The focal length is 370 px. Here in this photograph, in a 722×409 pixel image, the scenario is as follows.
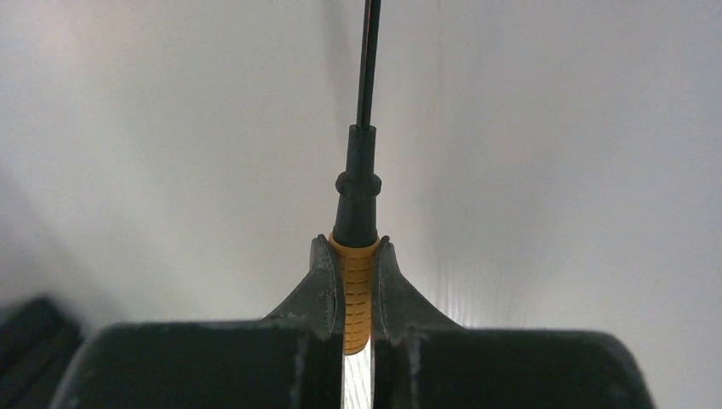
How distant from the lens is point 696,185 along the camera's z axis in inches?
7.75

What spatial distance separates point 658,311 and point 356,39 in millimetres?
257

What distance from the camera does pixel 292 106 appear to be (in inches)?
6.96

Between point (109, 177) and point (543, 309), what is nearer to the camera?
point (109, 177)

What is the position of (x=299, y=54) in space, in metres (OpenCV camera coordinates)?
(-0.029, -0.068, 0.165)

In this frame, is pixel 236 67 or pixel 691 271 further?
pixel 691 271

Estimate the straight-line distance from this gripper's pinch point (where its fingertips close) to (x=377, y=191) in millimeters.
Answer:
35

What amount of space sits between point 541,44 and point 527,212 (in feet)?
0.287

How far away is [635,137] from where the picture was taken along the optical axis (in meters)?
0.184

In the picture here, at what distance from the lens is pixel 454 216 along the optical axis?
0.206 m

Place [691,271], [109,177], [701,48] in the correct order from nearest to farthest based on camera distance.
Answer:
[701,48], [109,177], [691,271]

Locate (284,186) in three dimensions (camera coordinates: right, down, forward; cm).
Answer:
(-4.2, -1.0, 19.6)

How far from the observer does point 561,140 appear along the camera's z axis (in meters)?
0.184

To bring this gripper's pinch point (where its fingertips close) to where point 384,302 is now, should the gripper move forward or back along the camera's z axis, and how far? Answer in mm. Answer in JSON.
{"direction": "back", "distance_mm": 65}

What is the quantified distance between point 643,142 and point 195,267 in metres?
0.257

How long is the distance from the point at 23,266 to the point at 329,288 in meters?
0.238

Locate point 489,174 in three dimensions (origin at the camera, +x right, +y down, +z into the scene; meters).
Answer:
(0.066, -0.016, 0.193)

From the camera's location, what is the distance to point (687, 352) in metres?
0.258

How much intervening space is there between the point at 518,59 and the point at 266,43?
0.115m

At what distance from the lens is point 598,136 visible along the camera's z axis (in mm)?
184

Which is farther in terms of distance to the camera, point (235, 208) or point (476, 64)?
point (235, 208)

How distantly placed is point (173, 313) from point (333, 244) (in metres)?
0.172

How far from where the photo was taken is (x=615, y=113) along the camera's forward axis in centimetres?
17.8

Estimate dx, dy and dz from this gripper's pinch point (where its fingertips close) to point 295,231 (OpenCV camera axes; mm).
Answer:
(-37, -2, 61)

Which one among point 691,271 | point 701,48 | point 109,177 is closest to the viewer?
point 701,48

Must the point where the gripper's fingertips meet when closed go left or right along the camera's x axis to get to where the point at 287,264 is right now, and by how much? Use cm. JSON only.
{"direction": "left", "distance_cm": 4.5}

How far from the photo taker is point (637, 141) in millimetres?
185
